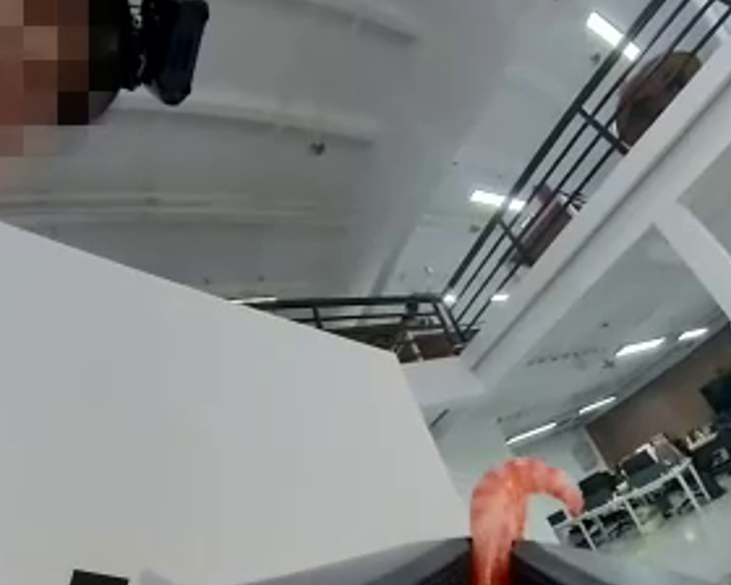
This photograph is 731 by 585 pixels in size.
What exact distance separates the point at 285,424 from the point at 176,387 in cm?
36.4

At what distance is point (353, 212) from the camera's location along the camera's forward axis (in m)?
5.95

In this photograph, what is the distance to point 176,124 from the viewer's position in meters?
4.48

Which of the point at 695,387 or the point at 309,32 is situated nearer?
the point at 309,32

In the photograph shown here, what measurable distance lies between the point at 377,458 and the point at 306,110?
433.0 cm

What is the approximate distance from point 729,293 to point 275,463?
2.46 meters

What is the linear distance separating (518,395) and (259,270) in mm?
4302

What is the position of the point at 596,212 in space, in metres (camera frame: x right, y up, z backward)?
(1.558, 0.612, -2.419)

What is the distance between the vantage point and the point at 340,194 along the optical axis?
5.62 metres

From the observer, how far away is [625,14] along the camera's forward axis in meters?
4.07

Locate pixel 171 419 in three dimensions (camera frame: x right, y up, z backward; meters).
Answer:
(-0.598, -0.354, -1.166)

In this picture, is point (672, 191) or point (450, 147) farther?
point (450, 147)

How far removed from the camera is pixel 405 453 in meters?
1.38

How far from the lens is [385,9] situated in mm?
3771

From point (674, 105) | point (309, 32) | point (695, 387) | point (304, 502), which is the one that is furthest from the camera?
point (695, 387)

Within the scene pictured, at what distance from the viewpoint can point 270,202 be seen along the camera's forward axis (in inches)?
217.52

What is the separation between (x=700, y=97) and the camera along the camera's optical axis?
1.69 m

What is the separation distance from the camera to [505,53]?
4.15 metres

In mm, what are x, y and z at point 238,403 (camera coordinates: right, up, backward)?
(-421, -346, -1290)

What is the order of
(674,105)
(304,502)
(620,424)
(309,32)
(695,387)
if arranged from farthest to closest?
(620,424) → (695,387) → (309,32) → (674,105) → (304,502)

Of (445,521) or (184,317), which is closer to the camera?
(445,521)

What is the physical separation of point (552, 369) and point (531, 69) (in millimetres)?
4068

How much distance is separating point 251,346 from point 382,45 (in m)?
3.95
